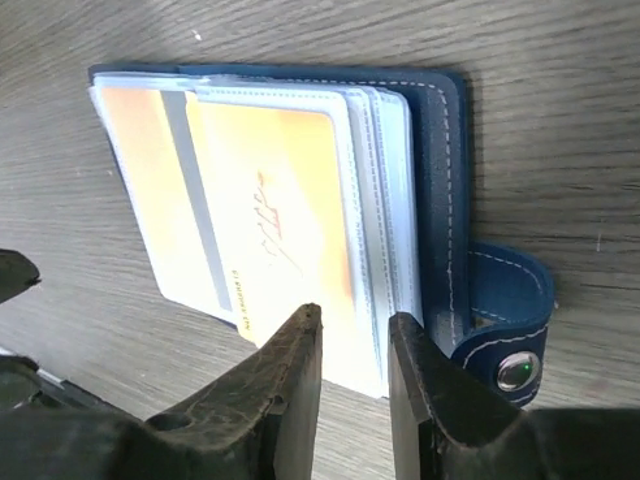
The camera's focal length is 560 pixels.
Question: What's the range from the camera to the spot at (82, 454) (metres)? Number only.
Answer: 0.034

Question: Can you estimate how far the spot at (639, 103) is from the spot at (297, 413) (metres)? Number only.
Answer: 0.085

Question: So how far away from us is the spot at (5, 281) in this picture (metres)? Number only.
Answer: 0.199

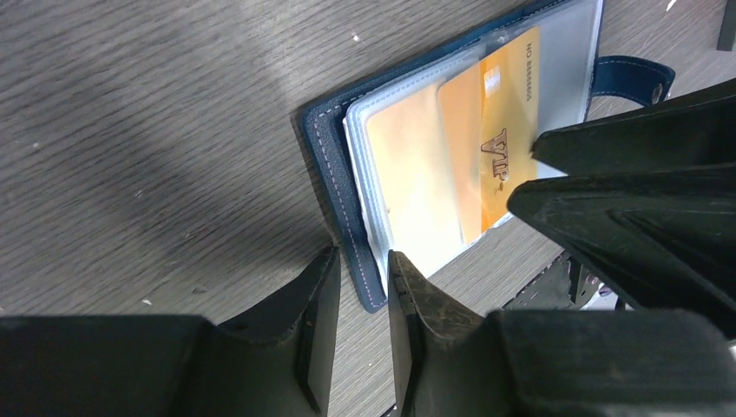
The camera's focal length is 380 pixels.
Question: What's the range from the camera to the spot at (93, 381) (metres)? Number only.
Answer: 0.030

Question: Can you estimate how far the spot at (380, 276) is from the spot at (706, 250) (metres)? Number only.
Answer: 0.113

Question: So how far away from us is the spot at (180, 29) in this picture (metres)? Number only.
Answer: 0.090

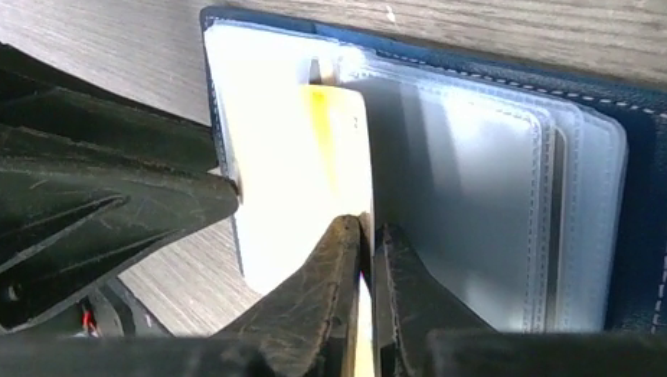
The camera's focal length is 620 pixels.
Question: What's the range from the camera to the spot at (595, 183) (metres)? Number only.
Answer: 0.108

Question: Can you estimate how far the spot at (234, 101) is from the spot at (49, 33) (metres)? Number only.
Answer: 0.234

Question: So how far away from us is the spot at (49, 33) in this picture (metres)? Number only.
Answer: 0.375

